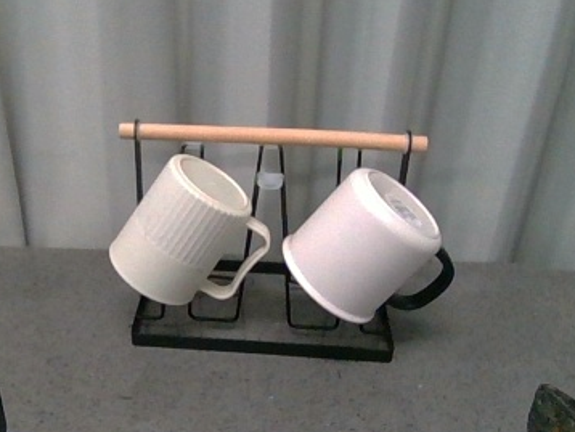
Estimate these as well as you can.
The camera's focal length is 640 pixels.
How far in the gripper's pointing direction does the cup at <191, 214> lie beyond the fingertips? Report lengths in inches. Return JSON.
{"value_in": 13.8}

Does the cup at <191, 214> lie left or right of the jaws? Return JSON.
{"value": "left"}

